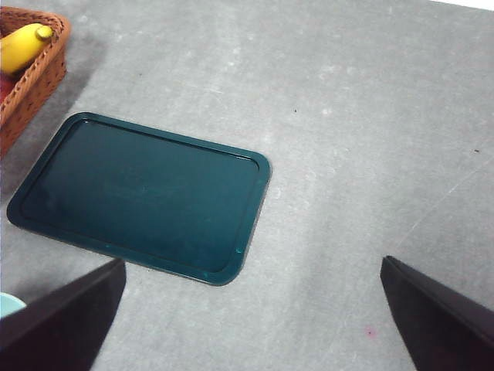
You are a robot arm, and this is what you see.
> how far left-right is the dark tray located at (147, 194) relative to the hand
A: right: 12.2 centimeters B: left: 12.2 centimeters
B: left: 12.2 centimeters
> Forward distance along the approach axis, fingertips to the dark tray located at (147, 194)?
A: 15.6 centimeters B: 5.5 centimeters C: 9.2 centimeters D: 26.4 centimeters
D: 26.4 centimeters
